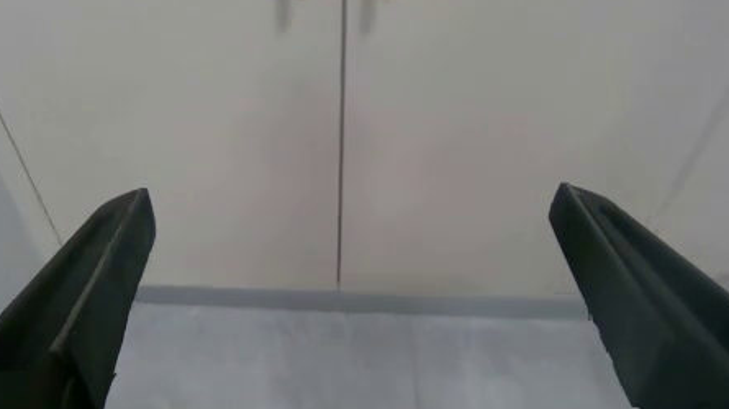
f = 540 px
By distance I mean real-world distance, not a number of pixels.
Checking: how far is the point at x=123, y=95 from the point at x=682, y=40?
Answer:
Roughly 59.4 centimeters.
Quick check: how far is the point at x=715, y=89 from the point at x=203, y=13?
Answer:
Close to 55.0 centimeters.
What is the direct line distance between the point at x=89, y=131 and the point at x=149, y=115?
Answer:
8.2 centimeters
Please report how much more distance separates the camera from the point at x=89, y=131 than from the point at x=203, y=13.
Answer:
Close to 8.7 centimeters.
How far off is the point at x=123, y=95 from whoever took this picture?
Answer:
Close to 58.6 centimeters.
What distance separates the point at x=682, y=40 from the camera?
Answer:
Estimated at 57.4 centimeters.
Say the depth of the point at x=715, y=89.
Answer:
About 61.5 centimeters from the camera.
